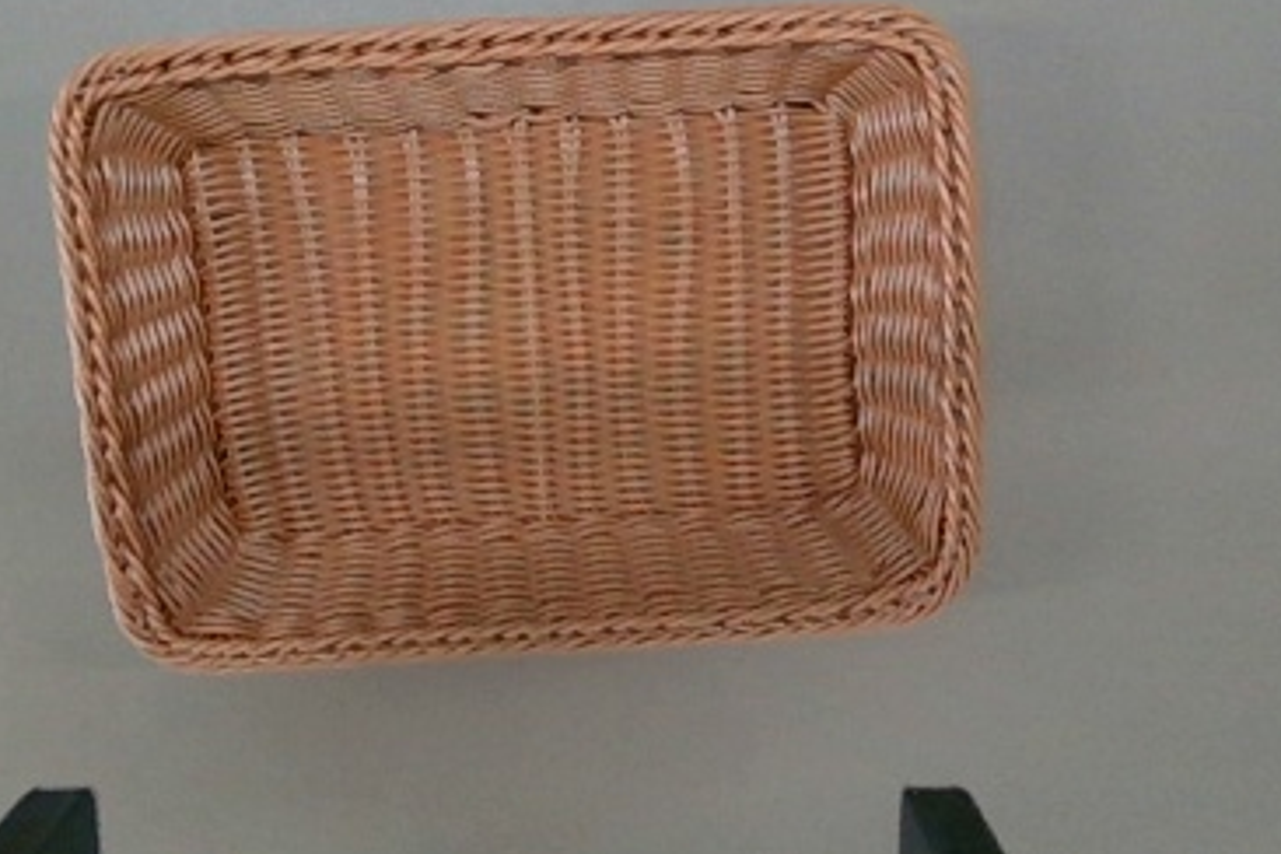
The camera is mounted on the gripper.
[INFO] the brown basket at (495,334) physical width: 24 centimeters
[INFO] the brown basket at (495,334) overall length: 34 centimeters
